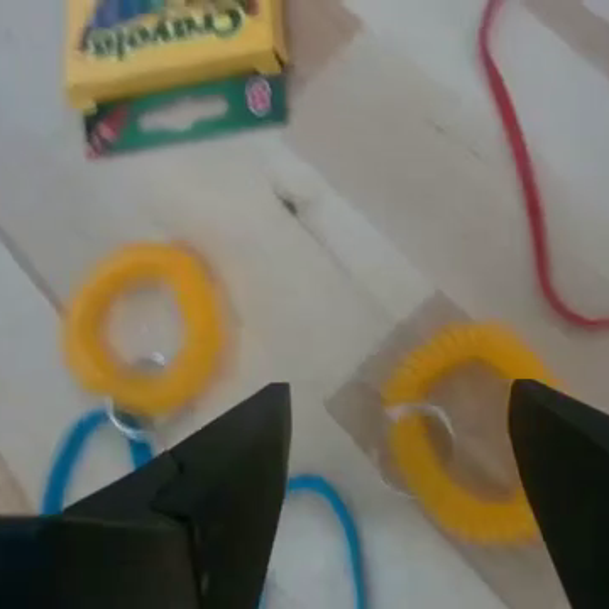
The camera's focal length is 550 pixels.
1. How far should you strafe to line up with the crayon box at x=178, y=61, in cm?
left 6.5 centimetres
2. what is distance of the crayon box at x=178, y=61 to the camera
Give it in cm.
16.6 centimetres
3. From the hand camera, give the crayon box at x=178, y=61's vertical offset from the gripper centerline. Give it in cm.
up 7.0 centimetres
